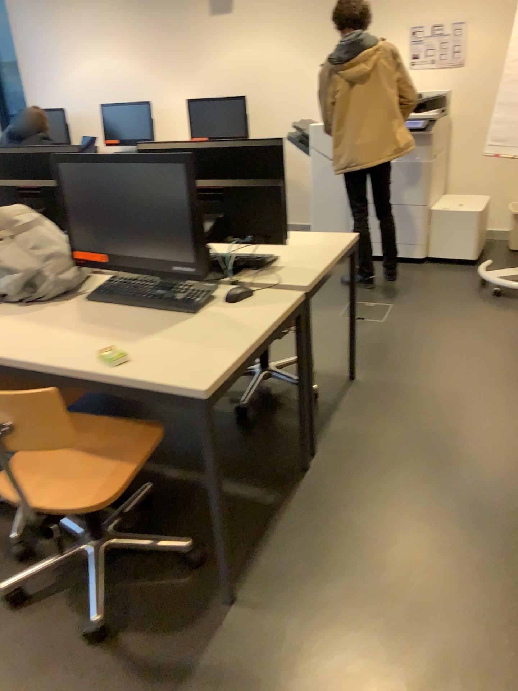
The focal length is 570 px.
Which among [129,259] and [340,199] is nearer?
[129,259]

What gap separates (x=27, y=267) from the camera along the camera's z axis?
2023 millimetres

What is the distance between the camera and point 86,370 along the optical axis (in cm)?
157

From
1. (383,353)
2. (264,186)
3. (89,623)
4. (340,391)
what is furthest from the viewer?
(383,353)

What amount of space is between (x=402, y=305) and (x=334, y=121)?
48.4 inches

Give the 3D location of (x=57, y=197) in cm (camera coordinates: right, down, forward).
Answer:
(-88, -61, 250)

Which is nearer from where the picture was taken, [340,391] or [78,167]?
[78,167]

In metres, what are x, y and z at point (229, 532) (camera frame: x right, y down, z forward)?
(-0.10, 0.66, 1.94)

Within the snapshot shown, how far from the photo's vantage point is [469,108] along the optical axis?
4.52 m

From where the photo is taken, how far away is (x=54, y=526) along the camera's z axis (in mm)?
2000

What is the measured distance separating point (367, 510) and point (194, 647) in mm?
745

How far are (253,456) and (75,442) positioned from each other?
88 cm

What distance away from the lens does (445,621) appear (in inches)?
62.2

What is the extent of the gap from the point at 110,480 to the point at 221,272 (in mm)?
879

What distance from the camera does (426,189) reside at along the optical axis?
4.22 metres

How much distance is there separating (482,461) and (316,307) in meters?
1.78

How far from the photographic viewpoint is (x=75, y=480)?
1.61 meters

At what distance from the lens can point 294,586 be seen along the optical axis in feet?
5.66

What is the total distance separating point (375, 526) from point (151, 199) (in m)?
1.31

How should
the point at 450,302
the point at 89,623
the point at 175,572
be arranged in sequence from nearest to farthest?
the point at 89,623
the point at 175,572
the point at 450,302

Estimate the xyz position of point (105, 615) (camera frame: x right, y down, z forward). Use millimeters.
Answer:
(-447, 812, 1677)

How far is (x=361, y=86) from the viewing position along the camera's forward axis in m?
3.40

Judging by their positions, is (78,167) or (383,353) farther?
(383,353)
